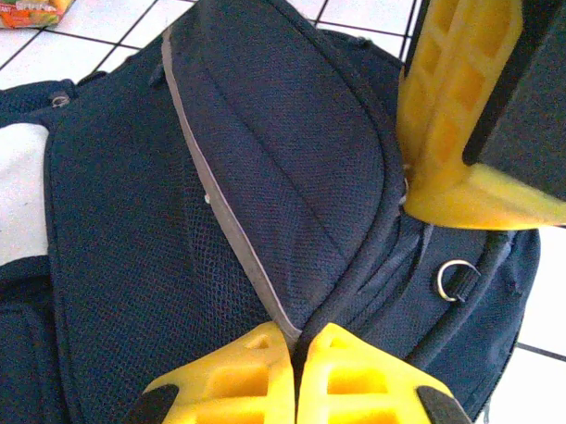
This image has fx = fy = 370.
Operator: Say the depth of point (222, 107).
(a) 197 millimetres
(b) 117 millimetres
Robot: b
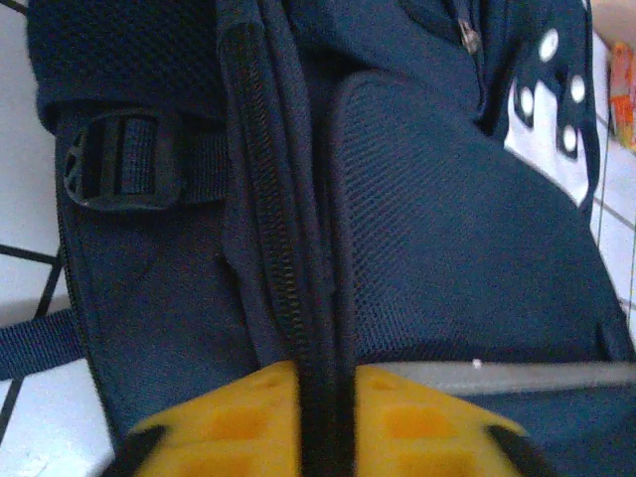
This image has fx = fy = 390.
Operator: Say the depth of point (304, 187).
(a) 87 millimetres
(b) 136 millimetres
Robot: a
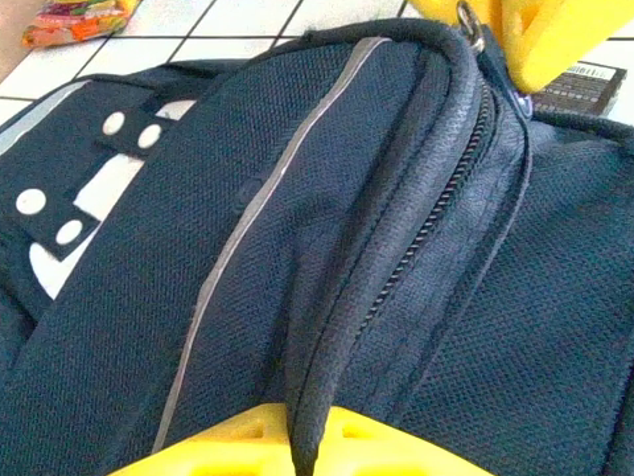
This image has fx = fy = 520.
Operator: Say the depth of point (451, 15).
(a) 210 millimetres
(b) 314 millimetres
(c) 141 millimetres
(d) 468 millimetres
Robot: c
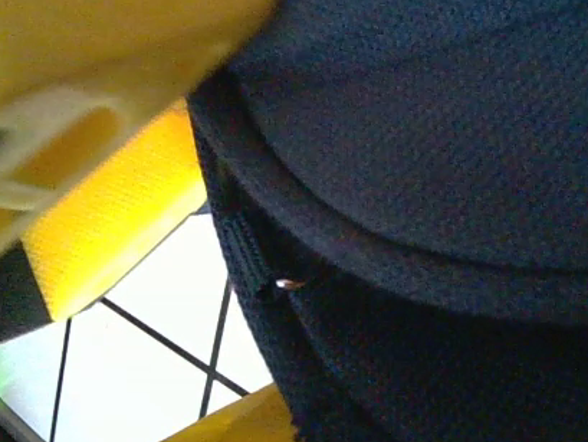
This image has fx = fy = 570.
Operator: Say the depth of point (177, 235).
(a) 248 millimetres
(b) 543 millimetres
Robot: a
